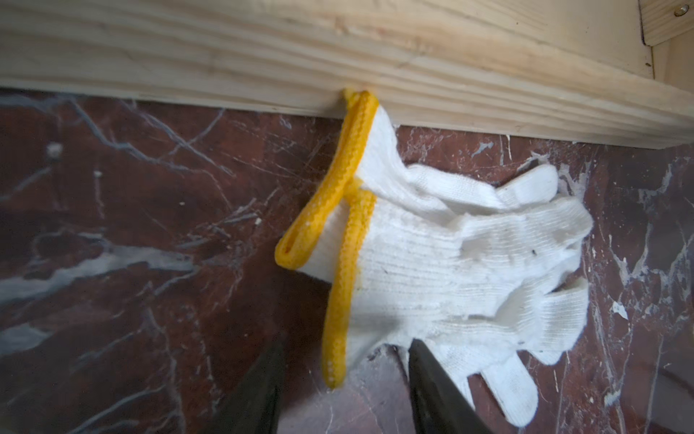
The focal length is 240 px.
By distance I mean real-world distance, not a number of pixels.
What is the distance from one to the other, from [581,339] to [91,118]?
316 mm

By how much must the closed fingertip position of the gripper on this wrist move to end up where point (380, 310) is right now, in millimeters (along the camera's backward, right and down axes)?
(2, 13, -16)

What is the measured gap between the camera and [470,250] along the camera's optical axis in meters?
0.109

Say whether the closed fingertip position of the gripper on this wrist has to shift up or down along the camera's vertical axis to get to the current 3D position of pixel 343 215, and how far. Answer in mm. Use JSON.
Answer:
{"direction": "up", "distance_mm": 51}

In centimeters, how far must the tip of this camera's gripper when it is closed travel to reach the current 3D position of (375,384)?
4.2

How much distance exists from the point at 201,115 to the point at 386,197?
0.265ft

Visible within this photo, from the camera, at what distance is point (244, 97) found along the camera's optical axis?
0.094 m

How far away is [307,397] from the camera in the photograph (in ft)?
0.357

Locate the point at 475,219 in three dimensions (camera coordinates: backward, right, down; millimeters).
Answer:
(-120, 64, 2)

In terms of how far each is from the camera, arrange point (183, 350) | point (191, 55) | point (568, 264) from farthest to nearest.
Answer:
point (568, 264) > point (183, 350) > point (191, 55)

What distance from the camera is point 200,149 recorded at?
97 mm

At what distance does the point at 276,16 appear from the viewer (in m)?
0.060

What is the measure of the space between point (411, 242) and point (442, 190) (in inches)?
2.12

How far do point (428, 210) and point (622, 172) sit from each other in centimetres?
24.7

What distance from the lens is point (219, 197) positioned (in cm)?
9.9

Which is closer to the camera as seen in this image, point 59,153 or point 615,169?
point 59,153

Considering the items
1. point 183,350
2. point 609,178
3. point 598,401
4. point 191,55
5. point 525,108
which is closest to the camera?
point 191,55

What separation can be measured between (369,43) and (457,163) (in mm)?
99

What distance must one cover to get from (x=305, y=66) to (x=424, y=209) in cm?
7.3

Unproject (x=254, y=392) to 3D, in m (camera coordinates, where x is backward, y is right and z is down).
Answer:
(-0.070, -0.027, 0.048)

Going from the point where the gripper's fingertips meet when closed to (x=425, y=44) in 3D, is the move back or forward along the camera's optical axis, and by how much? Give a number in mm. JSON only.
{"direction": "back", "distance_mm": 19}

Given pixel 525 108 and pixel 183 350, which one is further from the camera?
pixel 525 108

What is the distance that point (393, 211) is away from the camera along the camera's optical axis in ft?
0.300

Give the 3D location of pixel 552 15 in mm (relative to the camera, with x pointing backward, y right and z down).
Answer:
(-184, 156, -142)

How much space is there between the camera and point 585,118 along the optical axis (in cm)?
14.5

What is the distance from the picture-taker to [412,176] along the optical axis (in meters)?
0.127
